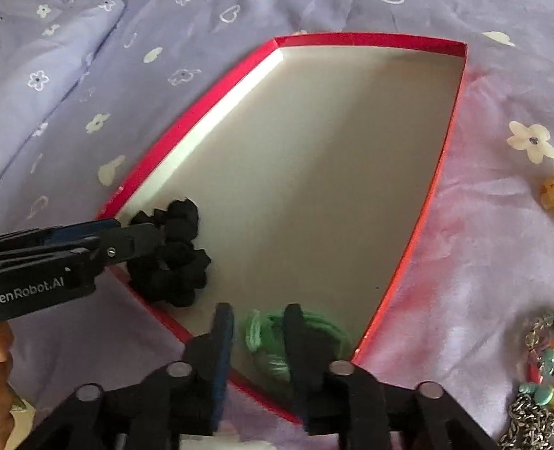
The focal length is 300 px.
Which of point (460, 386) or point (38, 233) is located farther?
point (38, 233)

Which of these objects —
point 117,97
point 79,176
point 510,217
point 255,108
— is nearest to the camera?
point 510,217

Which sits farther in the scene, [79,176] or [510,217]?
[79,176]

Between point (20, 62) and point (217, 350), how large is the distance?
0.704 meters

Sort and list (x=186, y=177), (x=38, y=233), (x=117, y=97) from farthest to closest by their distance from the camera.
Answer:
(x=117, y=97) → (x=186, y=177) → (x=38, y=233)

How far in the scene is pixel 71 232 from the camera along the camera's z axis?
0.169m

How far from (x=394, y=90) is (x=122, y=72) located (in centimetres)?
43.8

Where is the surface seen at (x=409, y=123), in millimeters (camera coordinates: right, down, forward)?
(93, -71, 188)

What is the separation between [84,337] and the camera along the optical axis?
0.163 m

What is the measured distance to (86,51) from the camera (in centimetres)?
48.2

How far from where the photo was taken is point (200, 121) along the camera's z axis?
0.261 meters

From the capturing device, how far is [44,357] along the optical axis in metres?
0.156

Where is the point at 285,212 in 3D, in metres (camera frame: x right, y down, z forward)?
(0.005, -0.008, 0.182)

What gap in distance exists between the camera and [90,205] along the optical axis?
25.2 cm

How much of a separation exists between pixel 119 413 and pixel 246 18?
0.461 m

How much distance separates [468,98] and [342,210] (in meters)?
0.148

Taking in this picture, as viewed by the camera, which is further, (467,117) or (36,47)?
(36,47)

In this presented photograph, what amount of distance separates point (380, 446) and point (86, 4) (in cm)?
85.1

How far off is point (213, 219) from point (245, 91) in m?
0.159

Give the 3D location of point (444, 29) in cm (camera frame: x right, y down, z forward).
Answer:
(17.8, -20.2, 22.7)

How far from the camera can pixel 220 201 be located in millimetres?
208

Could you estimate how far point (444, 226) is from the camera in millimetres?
142

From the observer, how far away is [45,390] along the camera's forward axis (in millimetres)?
138
